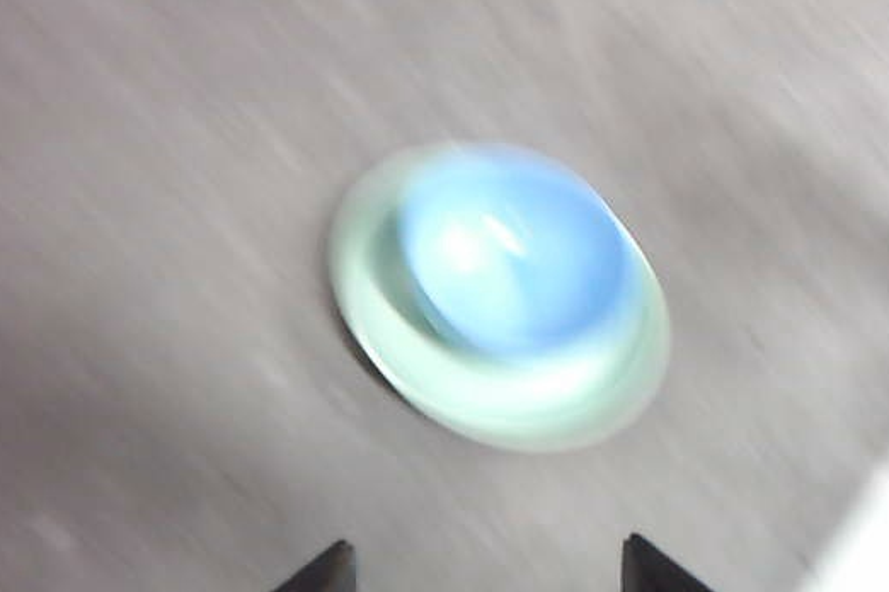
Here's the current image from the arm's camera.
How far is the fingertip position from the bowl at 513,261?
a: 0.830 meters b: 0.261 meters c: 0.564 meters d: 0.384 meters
d
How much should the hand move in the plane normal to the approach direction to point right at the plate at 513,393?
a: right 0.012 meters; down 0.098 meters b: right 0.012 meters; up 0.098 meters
a
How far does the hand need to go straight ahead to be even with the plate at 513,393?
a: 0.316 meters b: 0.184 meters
a
